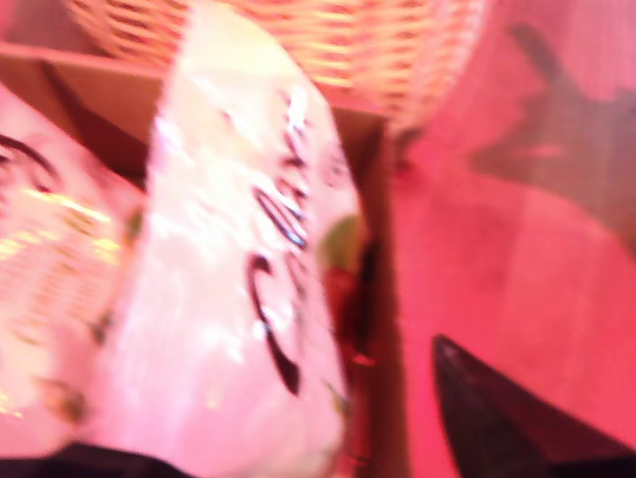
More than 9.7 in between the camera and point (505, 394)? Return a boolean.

False

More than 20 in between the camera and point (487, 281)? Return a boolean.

False

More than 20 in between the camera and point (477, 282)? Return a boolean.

False

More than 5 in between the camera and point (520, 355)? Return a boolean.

True

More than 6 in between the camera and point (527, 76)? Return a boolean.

True

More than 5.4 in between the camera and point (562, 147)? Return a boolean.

True

